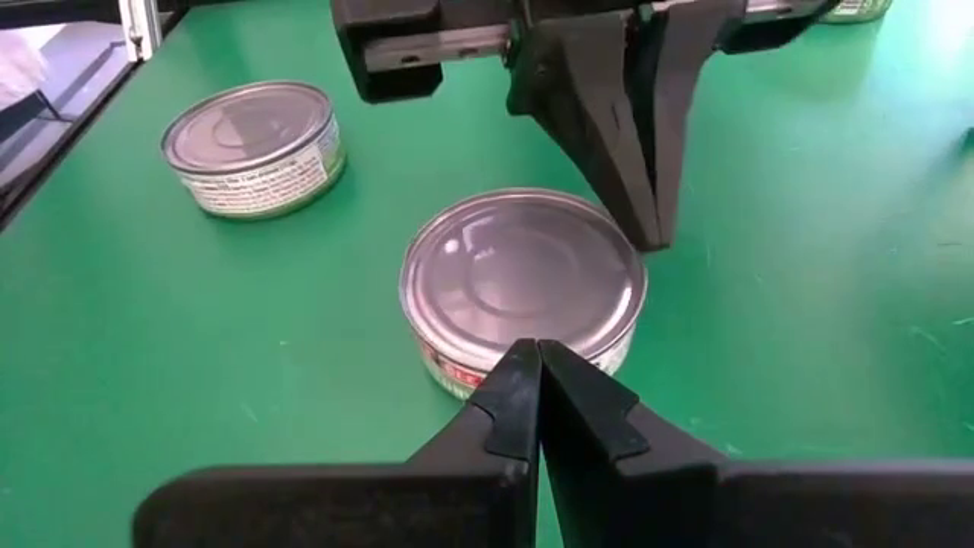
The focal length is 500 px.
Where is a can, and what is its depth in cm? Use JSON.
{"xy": [525, 271], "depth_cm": 15.4}
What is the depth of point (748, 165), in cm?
25.9
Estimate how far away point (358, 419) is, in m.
0.176
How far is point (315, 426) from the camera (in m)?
0.175
